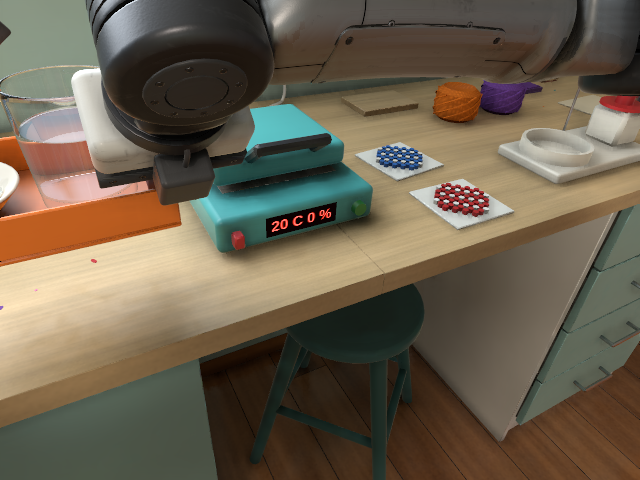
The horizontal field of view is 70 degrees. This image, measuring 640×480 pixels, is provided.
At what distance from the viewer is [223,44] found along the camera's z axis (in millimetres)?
171

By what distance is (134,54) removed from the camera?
6.48 inches

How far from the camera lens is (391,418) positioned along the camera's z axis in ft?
3.33

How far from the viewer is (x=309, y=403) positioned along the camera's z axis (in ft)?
4.02

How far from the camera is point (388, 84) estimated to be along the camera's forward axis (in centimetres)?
104.6

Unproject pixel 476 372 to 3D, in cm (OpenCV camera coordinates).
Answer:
(40.2, 34.1, 117.0)

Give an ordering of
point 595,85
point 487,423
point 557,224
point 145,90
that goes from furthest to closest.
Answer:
1. point 487,423
2. point 557,224
3. point 595,85
4. point 145,90

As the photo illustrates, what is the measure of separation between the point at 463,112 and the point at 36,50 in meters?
0.72

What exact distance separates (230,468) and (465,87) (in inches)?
38.65

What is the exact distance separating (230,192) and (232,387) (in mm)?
875

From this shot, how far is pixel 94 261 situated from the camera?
0.48m

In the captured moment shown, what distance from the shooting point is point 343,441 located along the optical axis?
3.740ft

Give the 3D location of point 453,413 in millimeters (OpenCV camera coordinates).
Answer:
(358, 465, 1220)

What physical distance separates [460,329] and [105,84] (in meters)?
1.14

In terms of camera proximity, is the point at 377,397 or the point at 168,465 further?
the point at 377,397

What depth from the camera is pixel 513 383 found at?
1062 mm

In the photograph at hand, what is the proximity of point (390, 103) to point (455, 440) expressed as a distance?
84.6 cm

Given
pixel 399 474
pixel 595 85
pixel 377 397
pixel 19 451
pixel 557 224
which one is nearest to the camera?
pixel 595 85

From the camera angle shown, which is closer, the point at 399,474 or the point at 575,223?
the point at 575,223

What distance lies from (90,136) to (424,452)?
44.22 inches

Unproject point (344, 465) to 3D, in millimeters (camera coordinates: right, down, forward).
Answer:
(59, 540, 1090)

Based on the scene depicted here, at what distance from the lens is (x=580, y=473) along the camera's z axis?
1.10m

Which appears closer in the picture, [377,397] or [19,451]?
[19,451]
